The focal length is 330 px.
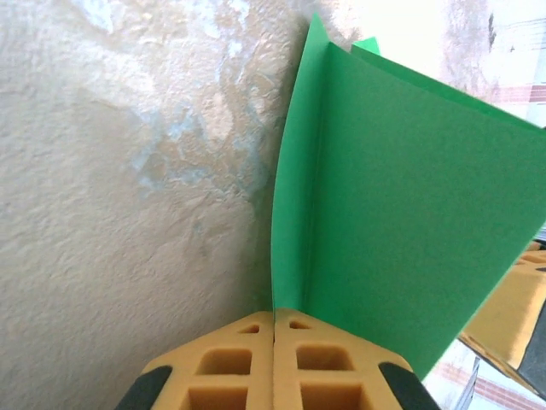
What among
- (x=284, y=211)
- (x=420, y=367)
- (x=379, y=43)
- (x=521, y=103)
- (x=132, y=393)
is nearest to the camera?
(x=132, y=393)

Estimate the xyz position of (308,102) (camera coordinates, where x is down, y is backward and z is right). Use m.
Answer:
(-0.031, -0.104, 0.012)

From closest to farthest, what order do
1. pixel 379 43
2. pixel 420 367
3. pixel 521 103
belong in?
pixel 420 367 < pixel 379 43 < pixel 521 103

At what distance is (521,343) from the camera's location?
0.369 ft

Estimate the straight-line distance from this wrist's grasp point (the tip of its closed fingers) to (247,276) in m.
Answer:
0.016

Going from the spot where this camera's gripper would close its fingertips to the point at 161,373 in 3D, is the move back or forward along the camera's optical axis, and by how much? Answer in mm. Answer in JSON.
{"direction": "back", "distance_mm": 32}

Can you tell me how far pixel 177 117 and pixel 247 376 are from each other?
2.15 inches

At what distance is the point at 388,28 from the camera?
13.8 cm

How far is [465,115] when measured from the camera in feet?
0.221

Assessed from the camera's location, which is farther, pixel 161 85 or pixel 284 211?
pixel 284 211

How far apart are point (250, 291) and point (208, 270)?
20mm

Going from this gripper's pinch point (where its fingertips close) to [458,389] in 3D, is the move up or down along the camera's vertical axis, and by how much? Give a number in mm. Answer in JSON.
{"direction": "down", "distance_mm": 234}

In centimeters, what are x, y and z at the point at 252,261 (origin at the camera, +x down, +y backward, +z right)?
(1.8, -10.0, -0.5)

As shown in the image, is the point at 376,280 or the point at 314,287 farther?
the point at 314,287

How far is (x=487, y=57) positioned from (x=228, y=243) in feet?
0.958

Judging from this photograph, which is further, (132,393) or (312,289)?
(312,289)

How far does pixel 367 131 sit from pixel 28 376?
0.093m

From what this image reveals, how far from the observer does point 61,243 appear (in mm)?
61

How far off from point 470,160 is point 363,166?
0.097ft

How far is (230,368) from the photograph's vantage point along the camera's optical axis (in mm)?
74

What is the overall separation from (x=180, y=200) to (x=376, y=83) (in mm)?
60

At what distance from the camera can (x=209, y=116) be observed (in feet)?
0.262

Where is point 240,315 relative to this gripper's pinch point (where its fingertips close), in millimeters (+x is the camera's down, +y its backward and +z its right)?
(0, -6, -10)

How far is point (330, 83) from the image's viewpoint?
10.5 cm

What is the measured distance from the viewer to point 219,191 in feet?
0.283

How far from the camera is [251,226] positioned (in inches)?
3.82

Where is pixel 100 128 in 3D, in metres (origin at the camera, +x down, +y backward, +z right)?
(-0.014, -0.062, -0.032)
